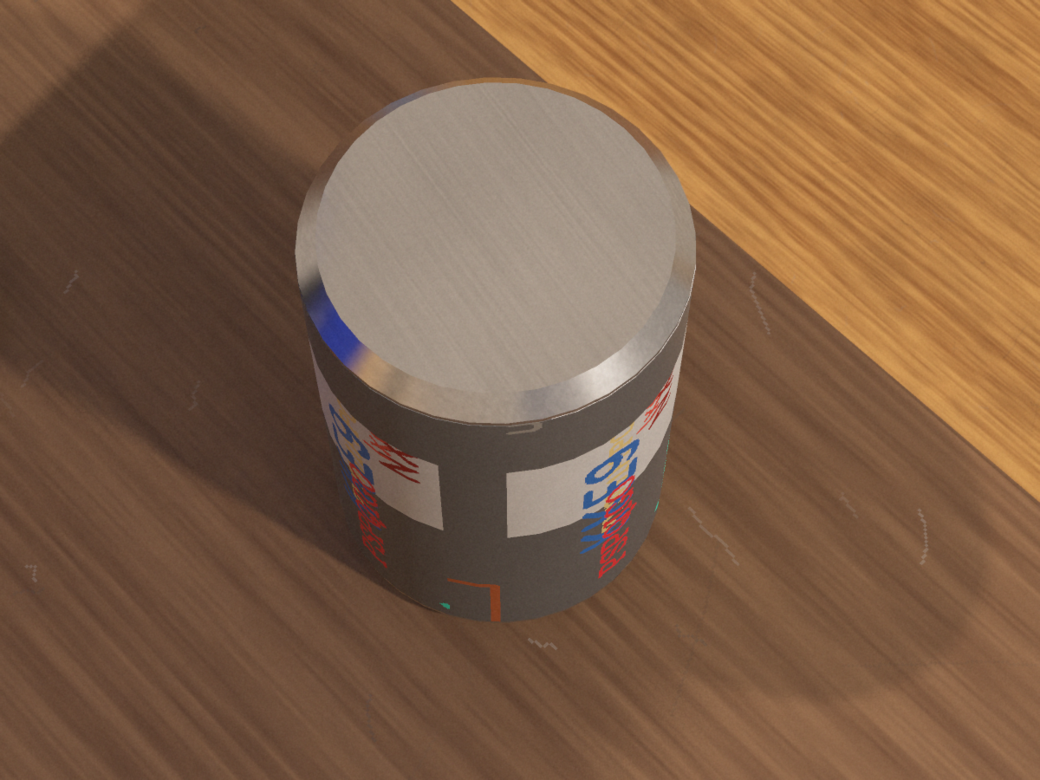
Between the spot at pixel (613, 107) and the spot at pixel (499, 82), the one more in the foreground is the spot at pixel (499, 82).
The can at (497, 341) has a depth from the camera of 36.5 centimetres.
The camera sees the spot at pixel (523, 565) at a depth of 42.4 centimetres.
The depth of the spot at pixel (671, 549) is 46.6 centimetres.
The segment joining the can at (497, 341) and the spot at pixel (499, 82) has a length of 5.6 centimetres.
The distance between the camera and the spot at pixel (483, 282) comes out to 37.1 centimetres.
The distance from the camera to the spot at pixel (437, 362) is 36.3 centimetres.
